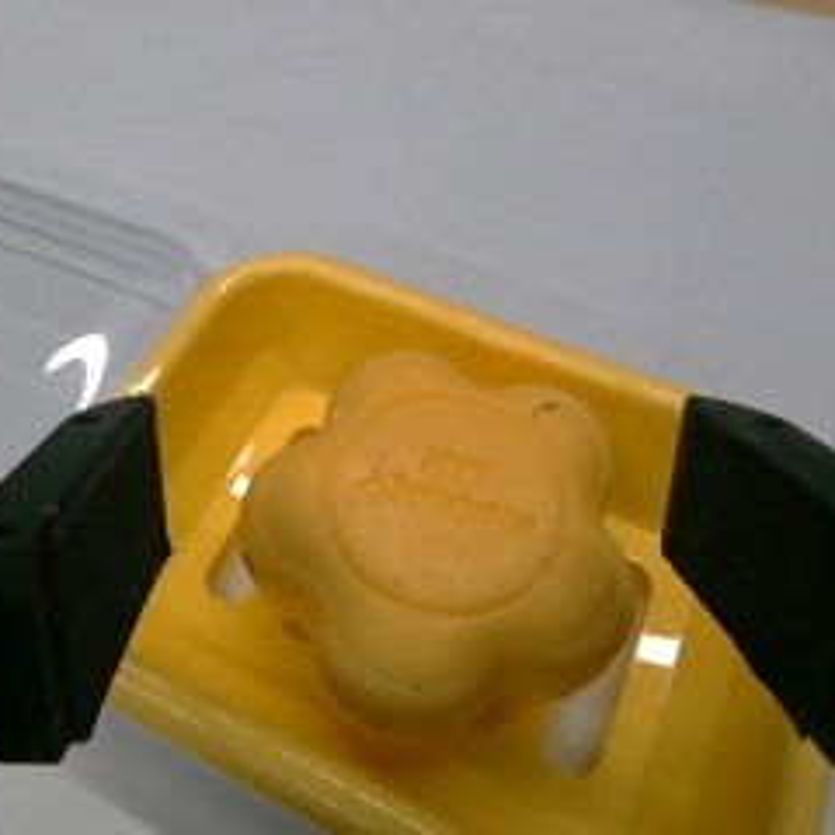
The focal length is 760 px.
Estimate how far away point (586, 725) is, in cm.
13.6
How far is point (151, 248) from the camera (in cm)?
20.8
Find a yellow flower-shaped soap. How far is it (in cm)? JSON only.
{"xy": [429, 547], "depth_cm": 11.3}
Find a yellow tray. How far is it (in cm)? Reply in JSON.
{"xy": [708, 770], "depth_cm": 12.3}
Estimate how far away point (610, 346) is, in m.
0.188
